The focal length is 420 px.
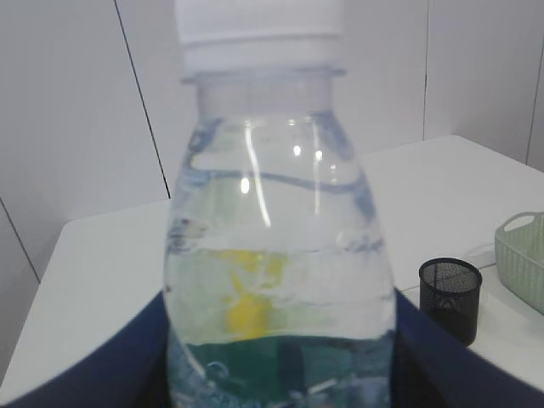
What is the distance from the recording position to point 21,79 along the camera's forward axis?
0.938 meters

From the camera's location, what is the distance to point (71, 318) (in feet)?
2.576

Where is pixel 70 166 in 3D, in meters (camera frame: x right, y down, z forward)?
(-0.504, -0.060, 1.052)

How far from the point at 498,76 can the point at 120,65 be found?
3.383ft

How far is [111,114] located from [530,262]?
0.914 meters

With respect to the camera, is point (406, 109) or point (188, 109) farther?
point (406, 109)

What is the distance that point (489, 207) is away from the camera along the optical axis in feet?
3.028

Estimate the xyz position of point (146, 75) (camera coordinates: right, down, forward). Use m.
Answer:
(-0.300, -0.273, 0.999)

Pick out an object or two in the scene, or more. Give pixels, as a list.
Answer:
- clear water bottle (272, 256)

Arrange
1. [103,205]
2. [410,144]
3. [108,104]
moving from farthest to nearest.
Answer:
[410,144] → [103,205] → [108,104]

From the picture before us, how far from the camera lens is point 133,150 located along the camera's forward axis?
1.075 meters

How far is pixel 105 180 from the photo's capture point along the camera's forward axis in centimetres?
109.0

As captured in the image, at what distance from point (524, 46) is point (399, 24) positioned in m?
0.405

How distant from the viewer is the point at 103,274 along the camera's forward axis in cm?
89.8

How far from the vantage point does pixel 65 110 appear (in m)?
0.990

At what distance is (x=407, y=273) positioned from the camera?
0.767m

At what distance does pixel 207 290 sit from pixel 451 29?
1.200 metres

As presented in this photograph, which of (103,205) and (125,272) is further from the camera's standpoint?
(103,205)
